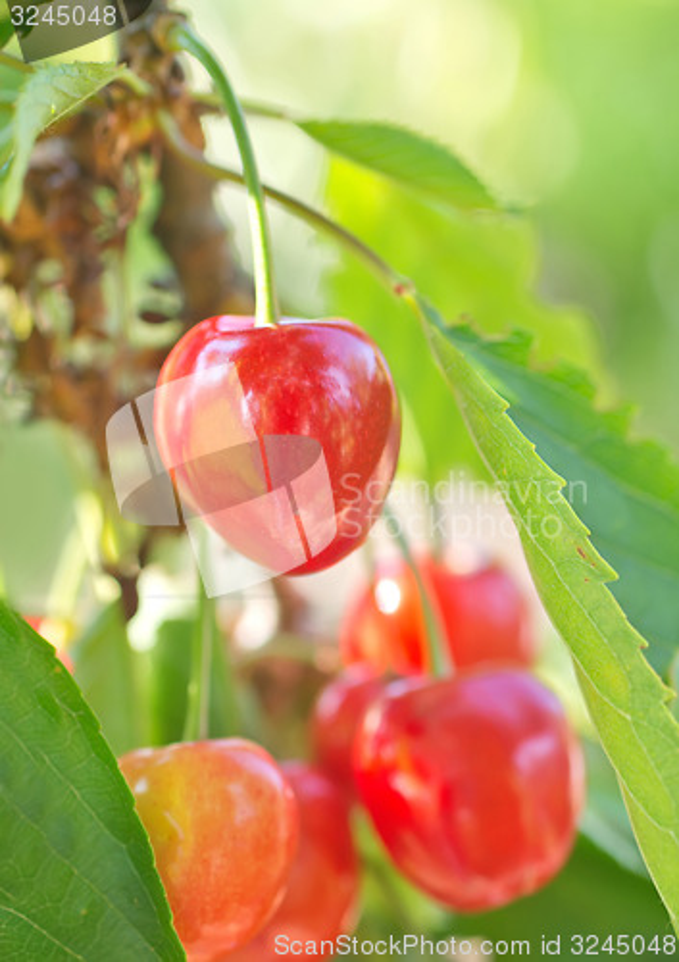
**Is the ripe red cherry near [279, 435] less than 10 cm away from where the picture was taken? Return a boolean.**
False

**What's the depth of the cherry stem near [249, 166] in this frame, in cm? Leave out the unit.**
16.5

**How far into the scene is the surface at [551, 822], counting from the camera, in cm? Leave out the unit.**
20.5

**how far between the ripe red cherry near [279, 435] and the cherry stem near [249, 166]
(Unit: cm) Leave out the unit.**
2.8

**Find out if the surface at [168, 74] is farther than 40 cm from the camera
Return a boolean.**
False

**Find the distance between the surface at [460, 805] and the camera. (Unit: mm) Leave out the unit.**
202

